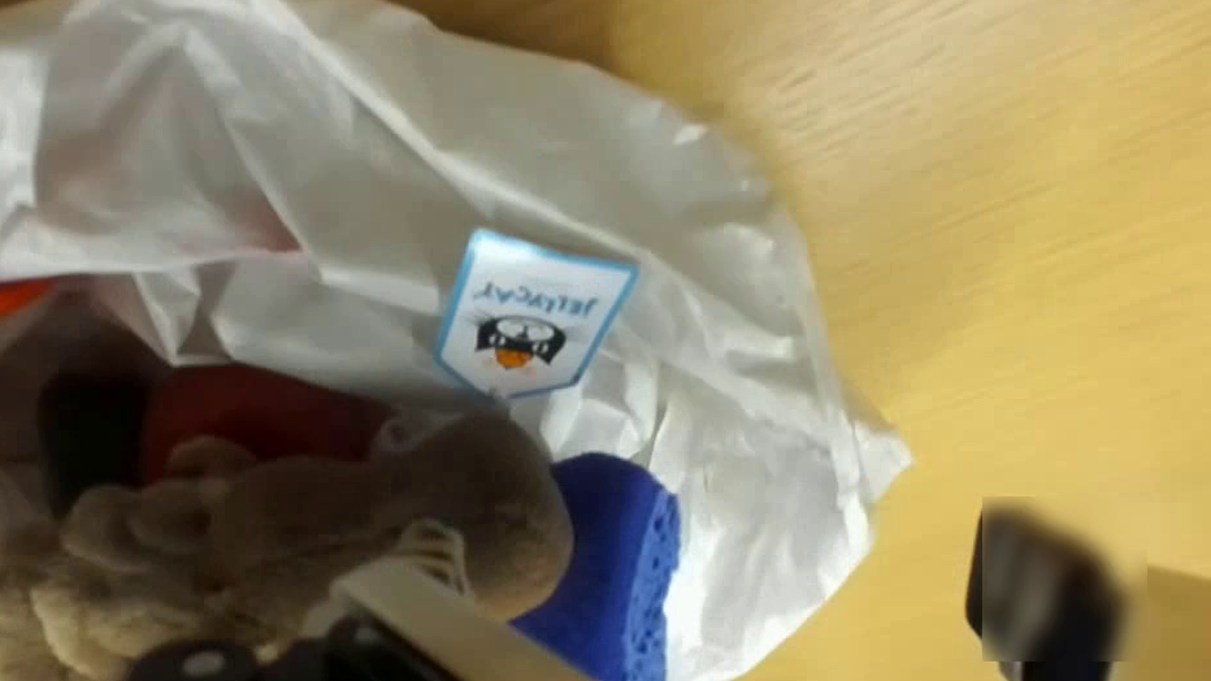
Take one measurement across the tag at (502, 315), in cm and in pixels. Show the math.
Physical span ≈ 3.3 cm
Edge pixels: (449, 302), (603, 340)
Apparent span = √((603 − 449)² + (340 − 302)²) = 159 px
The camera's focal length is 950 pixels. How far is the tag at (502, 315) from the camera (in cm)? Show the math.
Depth = focal length × physical span ÷ apparent span = 950 × 3.3 ÷ 159 = 19.7 cm
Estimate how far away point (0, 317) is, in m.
0.24
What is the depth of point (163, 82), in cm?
16.5
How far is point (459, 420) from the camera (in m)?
0.21
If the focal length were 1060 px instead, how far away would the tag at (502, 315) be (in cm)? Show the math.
Depth = focal length × physical span ÷ apparent span = 1060 × 3.3 ÷ 159 = 22.0 cm
